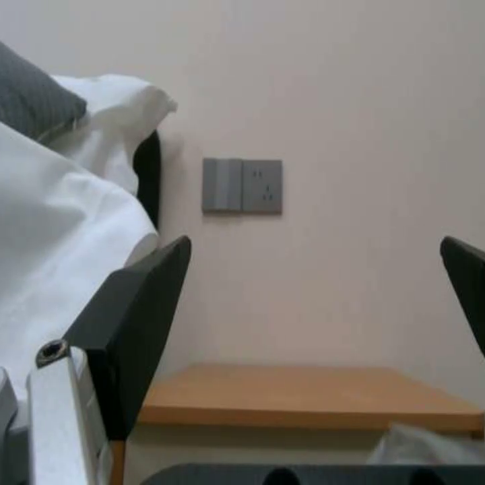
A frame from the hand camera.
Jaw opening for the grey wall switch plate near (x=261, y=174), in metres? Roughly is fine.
0.09 m
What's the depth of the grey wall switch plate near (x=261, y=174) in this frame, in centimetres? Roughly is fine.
74 cm
